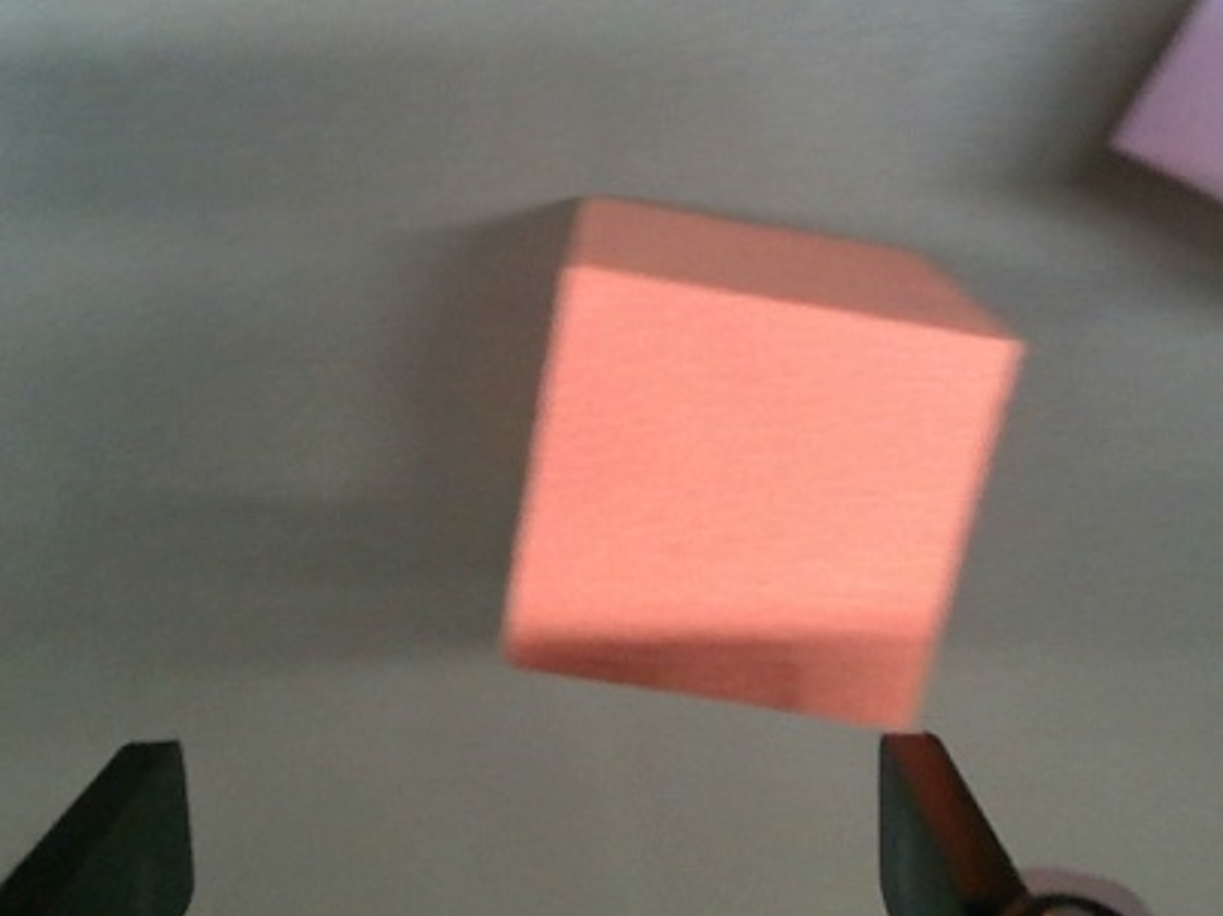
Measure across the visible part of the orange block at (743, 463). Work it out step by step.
Physical size ≈ 5.8 cm
Edges: (540, 427), (976, 505)
Size in the image = √((976 - 540)² + (505 - 427)²) = 443 px
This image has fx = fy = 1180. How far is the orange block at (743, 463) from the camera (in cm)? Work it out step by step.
Distance = focal length · physical size / size in the image = 1180 · 5.8 / 443 = 15.4 cm
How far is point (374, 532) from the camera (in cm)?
22.9
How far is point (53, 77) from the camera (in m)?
0.207
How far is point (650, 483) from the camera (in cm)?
15.4
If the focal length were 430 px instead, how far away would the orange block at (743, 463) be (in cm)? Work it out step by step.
Distance = focal length · physical size / size in the image = 430 · 5.8 / 443 = 5.6 cm
